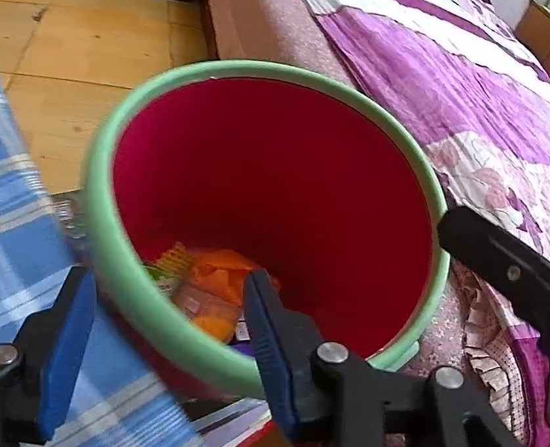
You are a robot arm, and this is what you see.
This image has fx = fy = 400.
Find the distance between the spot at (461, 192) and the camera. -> 48.4 centimeters
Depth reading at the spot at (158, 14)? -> 144.3 centimeters
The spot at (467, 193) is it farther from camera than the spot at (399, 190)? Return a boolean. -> true
